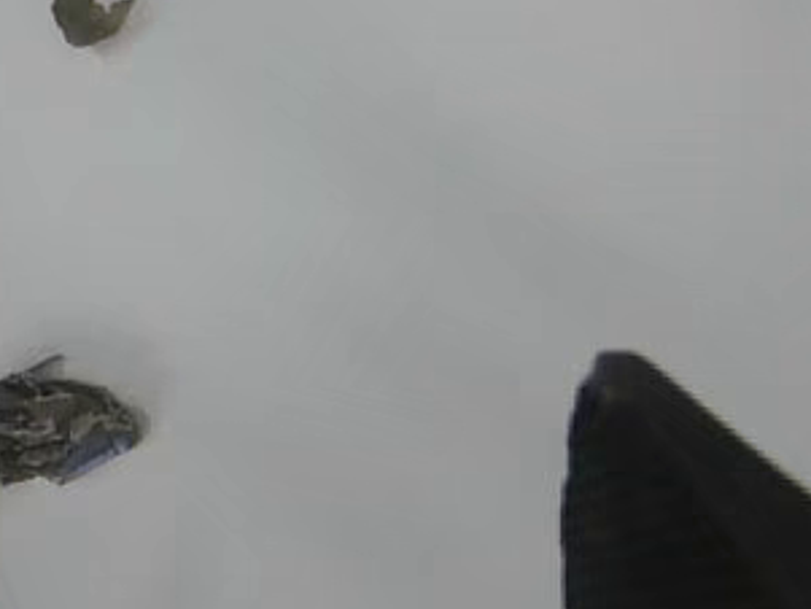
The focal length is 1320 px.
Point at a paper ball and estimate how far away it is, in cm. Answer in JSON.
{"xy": [47, 419], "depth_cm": 30.3}
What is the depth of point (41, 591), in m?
0.316
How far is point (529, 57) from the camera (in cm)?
31.4
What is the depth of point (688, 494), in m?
0.090
